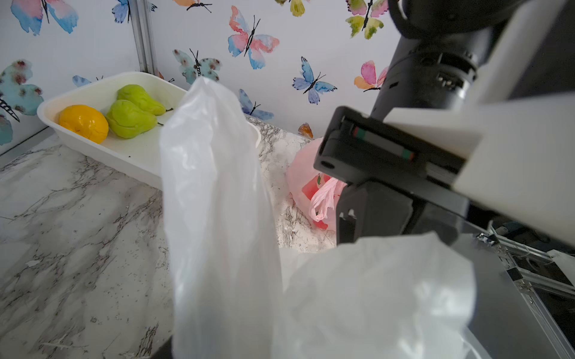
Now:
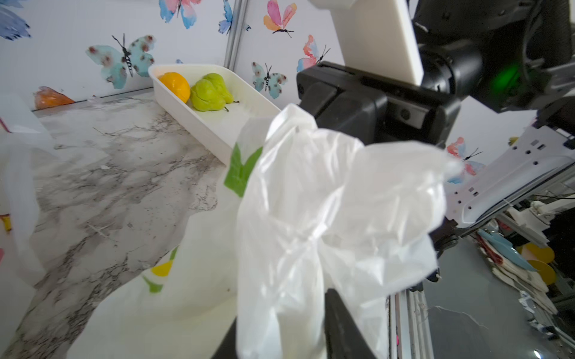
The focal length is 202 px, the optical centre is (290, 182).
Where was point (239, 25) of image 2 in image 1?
[140, 6]
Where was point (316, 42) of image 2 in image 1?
[242, 14]
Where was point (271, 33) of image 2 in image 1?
[185, 9]
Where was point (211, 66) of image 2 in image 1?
[123, 76]
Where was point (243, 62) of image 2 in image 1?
[162, 51]
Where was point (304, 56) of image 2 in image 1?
[233, 32]
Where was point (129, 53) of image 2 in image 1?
[1, 94]
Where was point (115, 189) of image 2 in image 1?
[58, 285]
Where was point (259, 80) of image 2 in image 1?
[189, 70]
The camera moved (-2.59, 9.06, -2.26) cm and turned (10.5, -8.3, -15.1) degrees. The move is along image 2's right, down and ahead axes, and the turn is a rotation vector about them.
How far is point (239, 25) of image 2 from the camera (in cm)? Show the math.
In image 1: (140, 6)
Lens distortion: small, but non-square pixels can throw off triangulation
Depth by eye ≈ 69.2 cm
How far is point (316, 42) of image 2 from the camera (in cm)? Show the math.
In image 1: (242, 14)
Lens distortion: small, but non-square pixels can throw off triangulation
Depth by eye ≈ 64.8 cm
